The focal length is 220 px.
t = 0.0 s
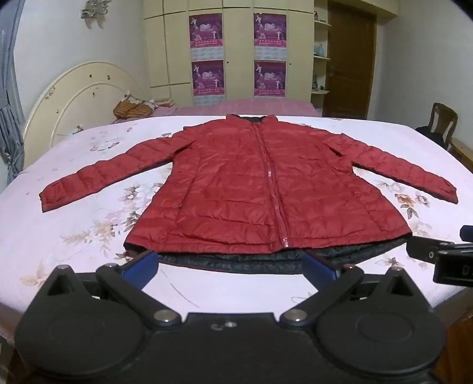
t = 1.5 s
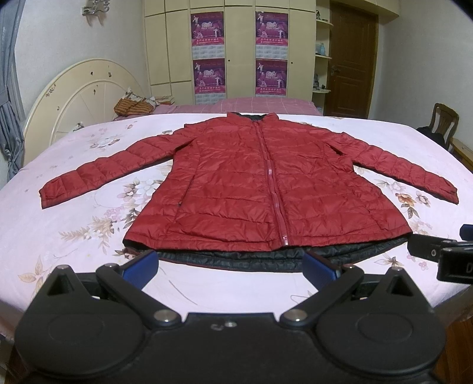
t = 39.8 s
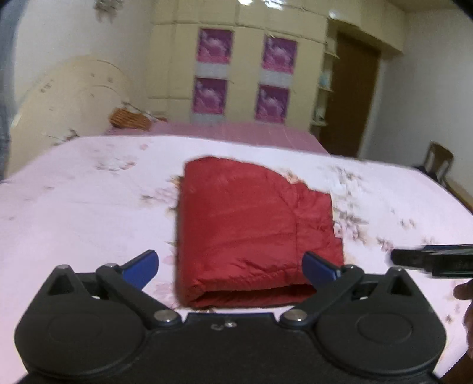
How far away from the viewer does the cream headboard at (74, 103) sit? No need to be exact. 105 centimeters
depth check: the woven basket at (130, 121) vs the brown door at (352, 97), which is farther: the brown door
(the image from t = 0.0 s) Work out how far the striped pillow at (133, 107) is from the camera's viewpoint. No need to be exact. 183 centimeters
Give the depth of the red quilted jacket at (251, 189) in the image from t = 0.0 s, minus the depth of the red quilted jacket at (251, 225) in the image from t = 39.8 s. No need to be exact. 14 centimeters
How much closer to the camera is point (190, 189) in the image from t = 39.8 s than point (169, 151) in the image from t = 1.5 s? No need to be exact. 15 centimeters
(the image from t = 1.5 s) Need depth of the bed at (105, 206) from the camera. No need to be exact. 39 centimeters
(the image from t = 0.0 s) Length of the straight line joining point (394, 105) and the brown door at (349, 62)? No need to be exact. 91 centimeters
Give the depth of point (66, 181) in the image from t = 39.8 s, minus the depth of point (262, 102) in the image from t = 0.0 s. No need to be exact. -167 centimeters
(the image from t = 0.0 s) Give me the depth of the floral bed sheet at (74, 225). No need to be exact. 35 centimeters
